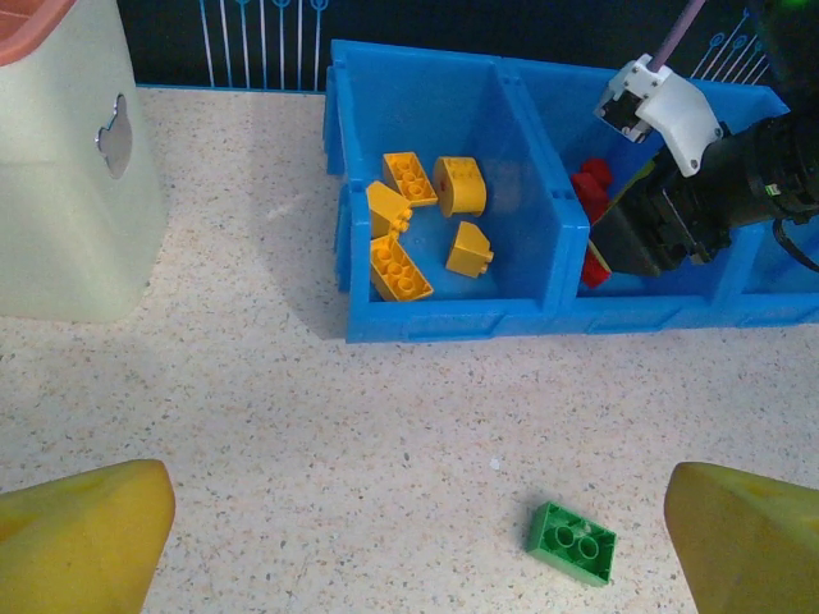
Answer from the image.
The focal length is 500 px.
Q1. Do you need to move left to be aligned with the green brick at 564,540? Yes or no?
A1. no

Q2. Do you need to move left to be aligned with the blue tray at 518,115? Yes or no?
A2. no

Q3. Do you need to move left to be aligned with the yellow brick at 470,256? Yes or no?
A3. no

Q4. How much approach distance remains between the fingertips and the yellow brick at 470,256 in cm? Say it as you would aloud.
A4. thirty-two centimetres

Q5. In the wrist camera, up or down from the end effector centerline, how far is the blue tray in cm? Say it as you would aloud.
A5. three centimetres up

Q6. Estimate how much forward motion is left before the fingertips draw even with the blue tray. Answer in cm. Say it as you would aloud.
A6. thirty-six centimetres

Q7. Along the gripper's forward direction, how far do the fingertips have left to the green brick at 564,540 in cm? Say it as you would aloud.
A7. fifteen centimetres

